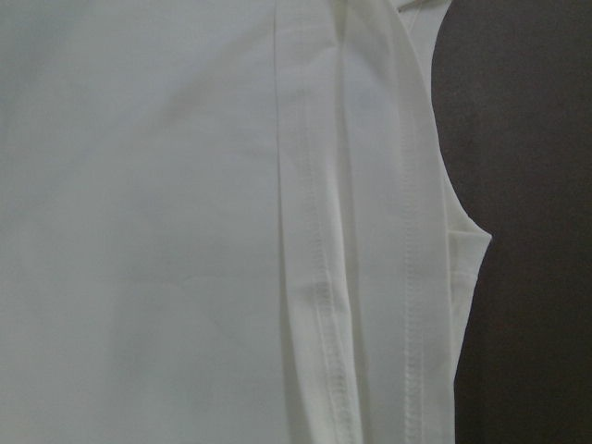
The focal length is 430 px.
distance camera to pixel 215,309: 8.1 in.
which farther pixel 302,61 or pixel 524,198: Pixel 302,61.
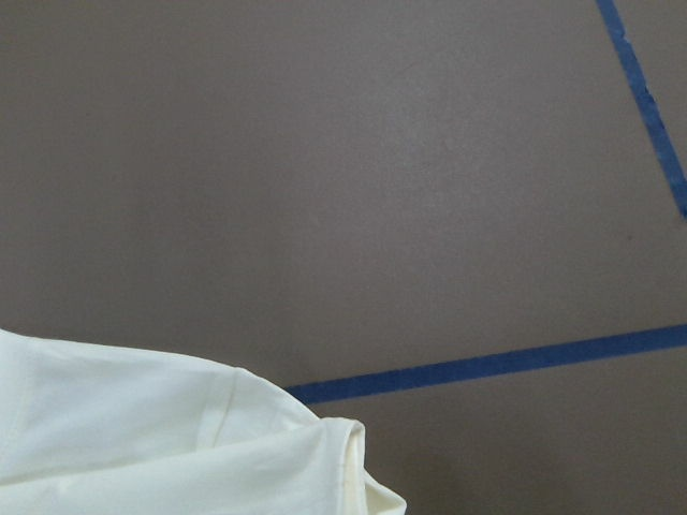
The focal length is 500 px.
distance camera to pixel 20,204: 11.4 in.
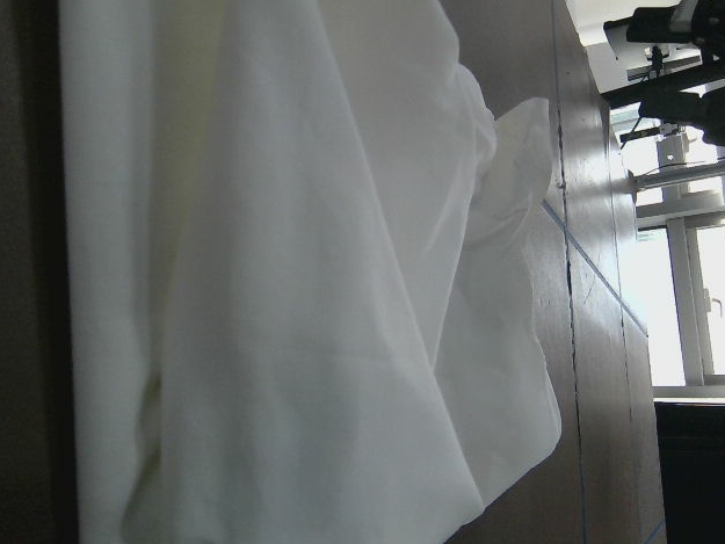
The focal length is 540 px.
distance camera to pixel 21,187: 4.9 in.
